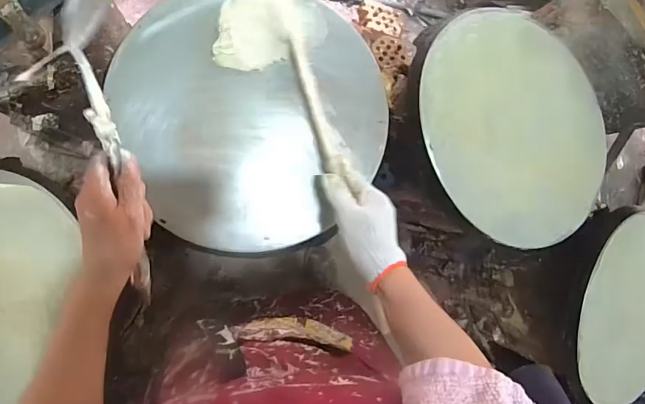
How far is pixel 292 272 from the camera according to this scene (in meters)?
1.344

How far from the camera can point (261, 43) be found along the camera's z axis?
59.2 centimetres

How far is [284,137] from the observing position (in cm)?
61.5

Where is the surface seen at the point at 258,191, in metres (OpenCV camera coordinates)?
(-0.085, -0.014, 0.605)

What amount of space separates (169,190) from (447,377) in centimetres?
43.4

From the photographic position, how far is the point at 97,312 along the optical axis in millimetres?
351

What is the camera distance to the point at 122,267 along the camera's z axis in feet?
1.181

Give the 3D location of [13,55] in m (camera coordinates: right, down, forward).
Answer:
(-0.455, -0.237, 0.548)

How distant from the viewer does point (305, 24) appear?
0.609m

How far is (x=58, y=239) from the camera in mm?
497

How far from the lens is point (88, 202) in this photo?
1.139ft

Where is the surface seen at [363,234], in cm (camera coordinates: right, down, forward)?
(4.8, 3.7, 52.4)

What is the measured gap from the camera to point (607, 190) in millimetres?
1741
